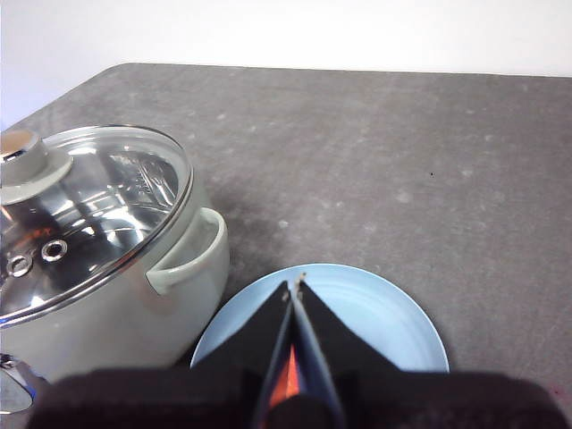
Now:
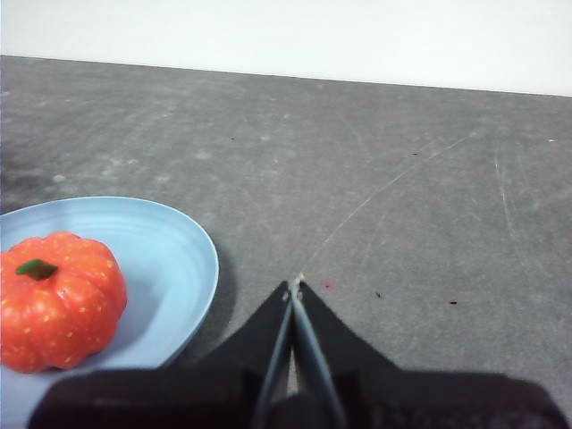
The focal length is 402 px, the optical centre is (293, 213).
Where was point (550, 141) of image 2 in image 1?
out of view
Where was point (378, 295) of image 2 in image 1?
out of view
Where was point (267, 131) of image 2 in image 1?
[469, 163]
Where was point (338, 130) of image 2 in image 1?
[553, 161]
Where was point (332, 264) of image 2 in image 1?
[559, 363]
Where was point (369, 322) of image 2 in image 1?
out of view
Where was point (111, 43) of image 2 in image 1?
[300, 49]
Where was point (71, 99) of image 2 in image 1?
[275, 122]
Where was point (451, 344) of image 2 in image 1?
out of view
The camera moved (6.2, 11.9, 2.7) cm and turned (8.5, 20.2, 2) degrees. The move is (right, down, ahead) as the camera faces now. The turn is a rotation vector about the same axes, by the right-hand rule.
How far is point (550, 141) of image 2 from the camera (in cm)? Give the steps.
Match in image 1: out of view, so can't triangulate
Depth ≈ 52.8 cm
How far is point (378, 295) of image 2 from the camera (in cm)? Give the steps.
Match in image 1: out of view, so can't triangulate
Depth ≈ 29.1 cm
